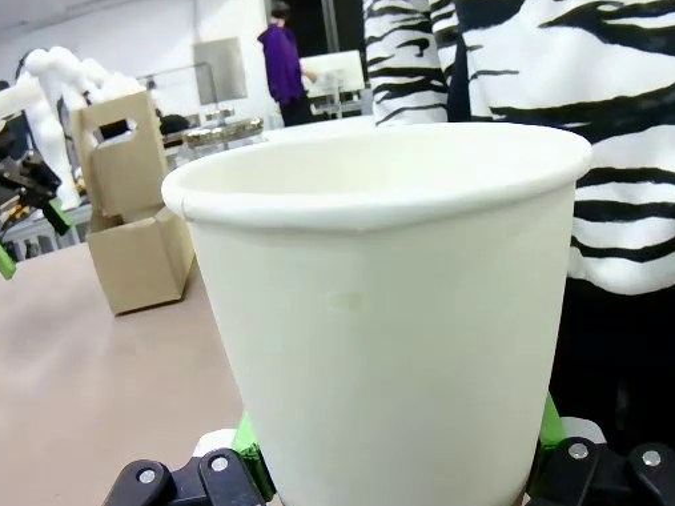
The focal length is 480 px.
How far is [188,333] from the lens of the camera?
1.419 feet

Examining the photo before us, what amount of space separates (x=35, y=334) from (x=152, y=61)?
5986mm

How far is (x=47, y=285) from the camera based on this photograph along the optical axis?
2.048 ft

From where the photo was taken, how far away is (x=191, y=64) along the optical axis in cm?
566.5

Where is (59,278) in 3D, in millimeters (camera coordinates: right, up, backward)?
(-417, -37, -642)

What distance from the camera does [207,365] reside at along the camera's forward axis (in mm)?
377

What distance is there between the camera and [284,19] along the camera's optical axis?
13.270ft

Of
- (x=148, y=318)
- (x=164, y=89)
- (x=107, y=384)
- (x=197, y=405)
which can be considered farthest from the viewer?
(x=164, y=89)

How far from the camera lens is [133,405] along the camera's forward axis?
1.095 ft

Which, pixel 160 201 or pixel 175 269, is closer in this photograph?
pixel 175 269

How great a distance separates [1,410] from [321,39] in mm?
6430

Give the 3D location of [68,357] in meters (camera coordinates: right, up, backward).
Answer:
(-0.264, -0.100, -0.416)

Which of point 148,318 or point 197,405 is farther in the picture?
point 148,318

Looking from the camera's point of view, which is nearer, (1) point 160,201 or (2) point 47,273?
(1) point 160,201

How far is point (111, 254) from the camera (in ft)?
1.514

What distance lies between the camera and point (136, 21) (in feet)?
17.465

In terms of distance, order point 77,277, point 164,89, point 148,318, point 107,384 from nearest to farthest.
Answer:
1. point 107,384
2. point 148,318
3. point 77,277
4. point 164,89

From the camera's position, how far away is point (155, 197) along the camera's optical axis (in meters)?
0.552

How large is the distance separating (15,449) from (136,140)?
0.355m

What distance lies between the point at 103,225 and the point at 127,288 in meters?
0.100

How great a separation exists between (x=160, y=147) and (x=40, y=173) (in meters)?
0.146

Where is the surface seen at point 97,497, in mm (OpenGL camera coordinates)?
(-149, -147, -244)

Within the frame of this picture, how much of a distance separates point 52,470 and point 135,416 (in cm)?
7.7
